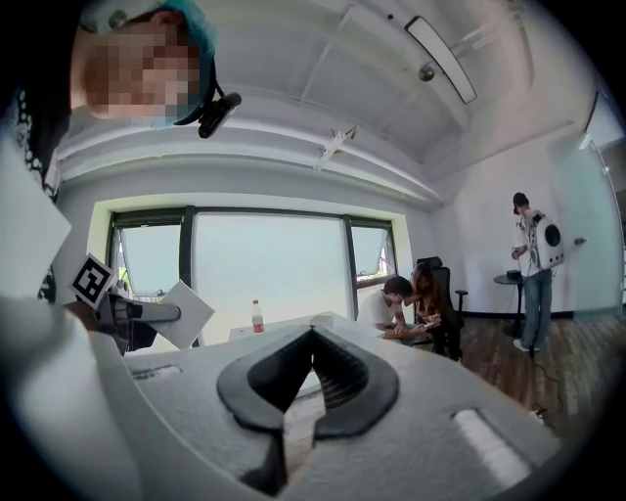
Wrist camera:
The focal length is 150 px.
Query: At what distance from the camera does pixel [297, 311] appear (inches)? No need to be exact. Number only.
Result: 57
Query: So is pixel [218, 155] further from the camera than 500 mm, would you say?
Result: yes
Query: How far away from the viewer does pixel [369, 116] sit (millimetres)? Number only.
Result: 1646
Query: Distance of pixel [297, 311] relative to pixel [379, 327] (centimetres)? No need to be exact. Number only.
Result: 80
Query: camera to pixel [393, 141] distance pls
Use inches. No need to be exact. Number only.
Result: 81
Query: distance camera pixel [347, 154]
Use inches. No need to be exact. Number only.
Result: 46
